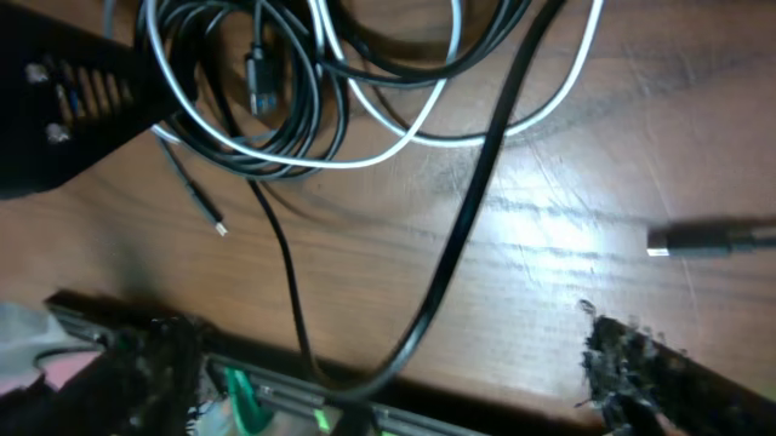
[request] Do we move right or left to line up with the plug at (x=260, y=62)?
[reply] Easy: left.
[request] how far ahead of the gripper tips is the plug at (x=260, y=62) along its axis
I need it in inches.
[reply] The plug at (x=260, y=62): 4.8 inches.
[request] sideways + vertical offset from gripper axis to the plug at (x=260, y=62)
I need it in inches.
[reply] You'd move 2.3 inches to the left and 2.4 inches up.
